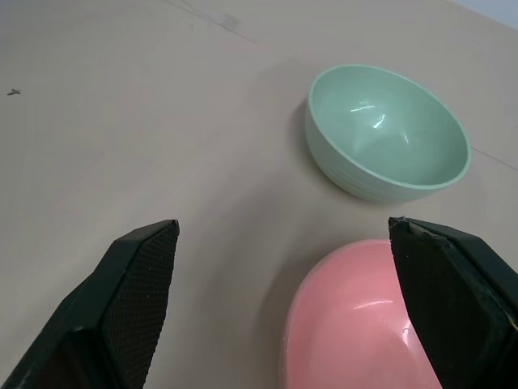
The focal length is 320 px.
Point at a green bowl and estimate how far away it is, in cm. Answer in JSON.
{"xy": [385, 141], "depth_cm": 29.1}
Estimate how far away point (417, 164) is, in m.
0.274
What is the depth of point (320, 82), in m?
0.255
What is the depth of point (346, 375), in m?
0.186
